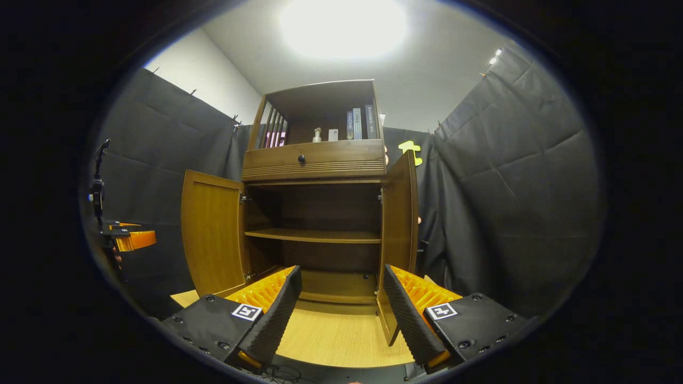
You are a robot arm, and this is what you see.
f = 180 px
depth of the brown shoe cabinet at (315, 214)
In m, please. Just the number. 0.889
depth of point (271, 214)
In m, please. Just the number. 0.810
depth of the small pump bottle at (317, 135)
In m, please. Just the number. 0.861
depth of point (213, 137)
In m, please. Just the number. 1.047
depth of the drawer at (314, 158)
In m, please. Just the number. 0.594
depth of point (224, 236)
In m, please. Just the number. 0.505
